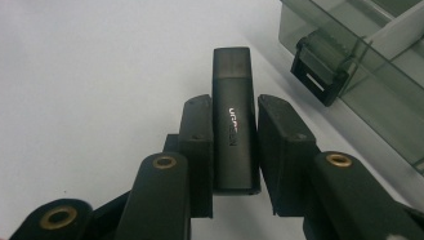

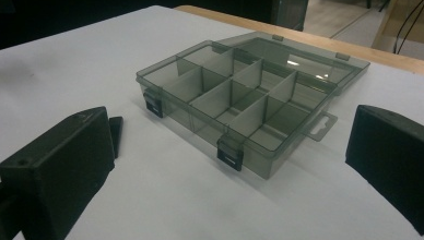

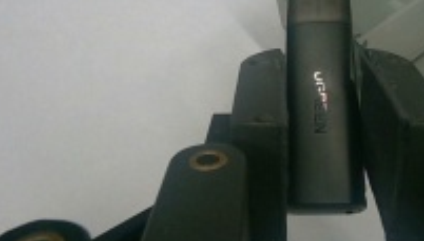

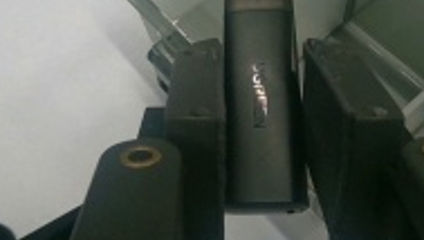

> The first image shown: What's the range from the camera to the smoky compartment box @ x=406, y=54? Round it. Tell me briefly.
I'd say 15 centimeters.
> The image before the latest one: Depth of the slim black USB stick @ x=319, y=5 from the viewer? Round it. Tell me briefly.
Looks like 10 centimeters.
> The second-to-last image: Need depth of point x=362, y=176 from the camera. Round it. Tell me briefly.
That's 9 centimeters.
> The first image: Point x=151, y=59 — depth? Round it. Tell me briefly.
Roughly 17 centimeters.
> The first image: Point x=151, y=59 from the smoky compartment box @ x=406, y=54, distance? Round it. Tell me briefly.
My estimate is 14 centimeters.
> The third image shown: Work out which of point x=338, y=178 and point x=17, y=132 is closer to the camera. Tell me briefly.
Point x=338, y=178, it seems.
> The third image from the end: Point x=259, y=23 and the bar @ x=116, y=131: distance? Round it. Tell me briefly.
Around 45 centimeters.
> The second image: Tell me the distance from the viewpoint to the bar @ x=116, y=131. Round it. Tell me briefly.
I'd say 26 centimeters.
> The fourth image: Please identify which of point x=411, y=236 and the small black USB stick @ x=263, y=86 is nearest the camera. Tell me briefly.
Point x=411, y=236 sits closer.
